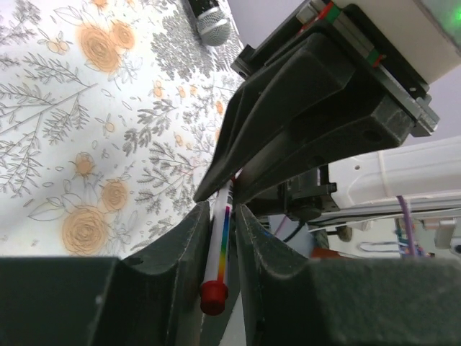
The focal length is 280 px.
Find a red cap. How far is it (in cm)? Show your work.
Position in the image: (213, 291)
Opposite edges: (214, 281), (214, 315)
Span in pixels = 315 - 281 = 34 px
Real span ≈ 1.1 cm
Depth = focal length * real span / span in pixels = 280 * 1.1 / 34 = 9.1 cm
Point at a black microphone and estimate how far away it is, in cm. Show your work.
Position in the image: (213, 25)
Opposite edges: (196, 25), (225, 16)
Span in pixels = sqrt((225 - 196)^2 + (25 - 16)^2) = 30 px
Real span ≈ 4.3 cm
Depth = focal length * real span / span in pixels = 280 * 4.3 / 30 = 40.1 cm
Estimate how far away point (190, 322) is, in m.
0.085
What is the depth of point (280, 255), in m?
0.080
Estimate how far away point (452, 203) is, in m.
0.622
